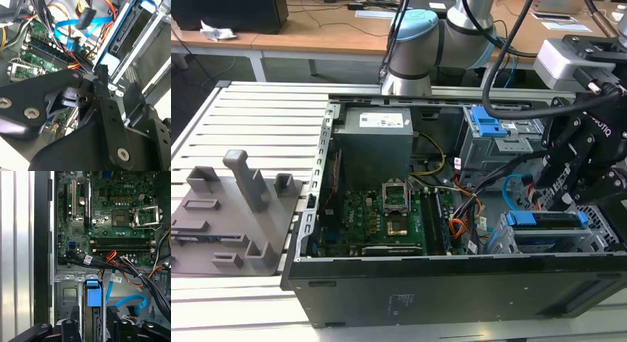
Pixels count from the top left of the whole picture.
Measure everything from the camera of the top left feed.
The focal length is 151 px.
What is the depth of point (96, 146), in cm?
6.9
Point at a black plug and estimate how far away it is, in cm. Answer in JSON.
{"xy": [87, 17], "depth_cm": 15.2}
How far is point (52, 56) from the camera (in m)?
0.332
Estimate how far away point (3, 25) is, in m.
0.235
